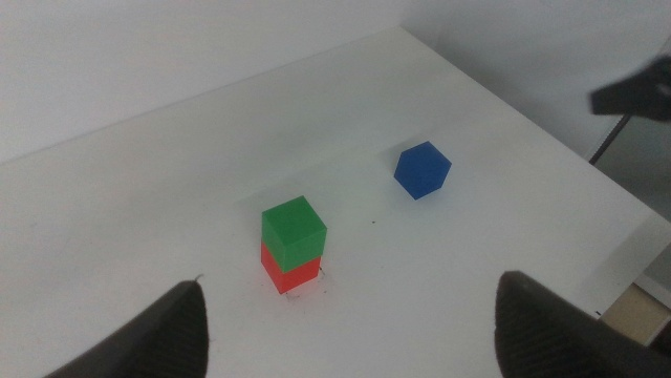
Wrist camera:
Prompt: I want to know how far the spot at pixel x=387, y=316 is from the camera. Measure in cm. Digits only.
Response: 53.5

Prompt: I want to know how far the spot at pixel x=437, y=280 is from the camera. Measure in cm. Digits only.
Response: 56.9

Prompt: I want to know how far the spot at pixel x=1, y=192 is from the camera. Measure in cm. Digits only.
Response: 59.6

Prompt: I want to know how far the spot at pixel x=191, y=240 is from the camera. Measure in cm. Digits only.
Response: 57.7

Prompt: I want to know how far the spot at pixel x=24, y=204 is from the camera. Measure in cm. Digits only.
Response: 59.0

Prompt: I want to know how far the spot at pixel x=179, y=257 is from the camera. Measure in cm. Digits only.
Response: 56.1

